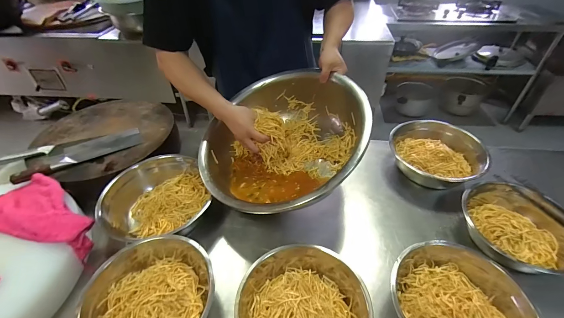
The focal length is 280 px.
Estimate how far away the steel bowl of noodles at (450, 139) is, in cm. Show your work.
Edges: (392, 153), (489, 153)
Real size ≈ 27.8 cm
Size in the image = 489 − 392 = 97 px
Depth = focal length × real size / size in the image = 280 × 27.8 / 97 = 80.2 cm
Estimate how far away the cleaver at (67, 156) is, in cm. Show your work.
Edges: (9, 177), (140, 133)
Real size ≈ 38.9 cm
Size in the image = √((140 − 9)² + (177 − 133)²) = 138 px
Depth = focal length × real size / size in the image = 280 × 38.9 / 138 = 78.9 cm
